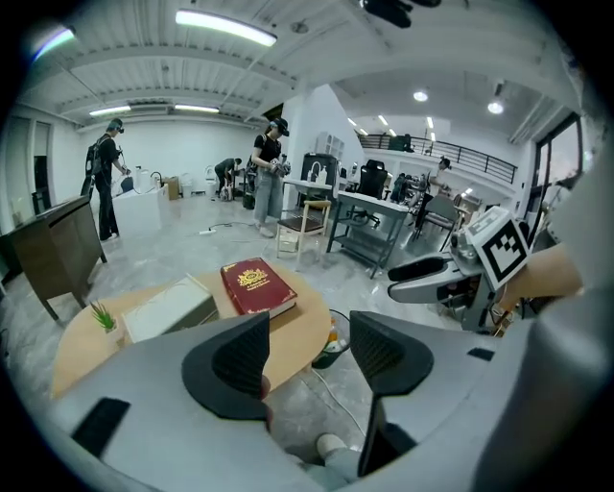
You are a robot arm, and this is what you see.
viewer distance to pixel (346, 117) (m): 3.51
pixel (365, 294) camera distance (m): 1.23
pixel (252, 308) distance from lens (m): 0.37
